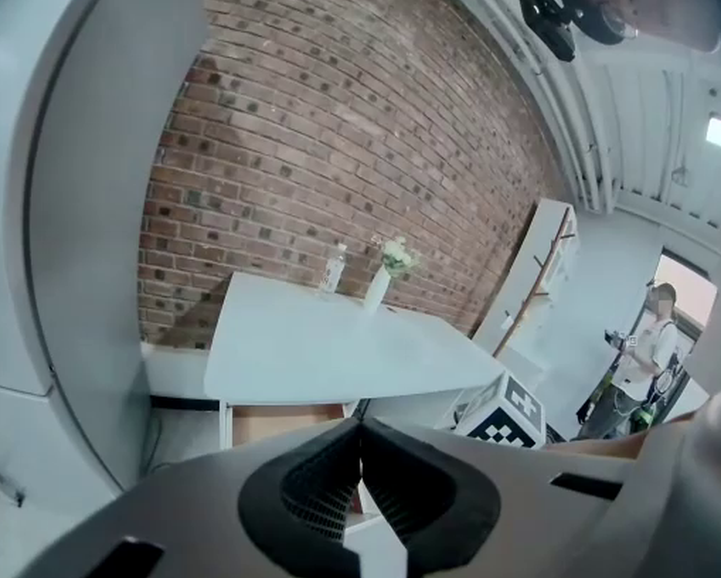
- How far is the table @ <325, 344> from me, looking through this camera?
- 52.7 cm
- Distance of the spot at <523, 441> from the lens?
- 12.9 cm
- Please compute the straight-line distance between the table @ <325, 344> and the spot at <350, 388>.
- 15.3 cm
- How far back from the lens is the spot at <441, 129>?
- 88.4 cm
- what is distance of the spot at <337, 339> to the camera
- 58.6 cm
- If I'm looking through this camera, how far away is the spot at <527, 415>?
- 14.1 cm
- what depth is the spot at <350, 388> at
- 40.6 cm
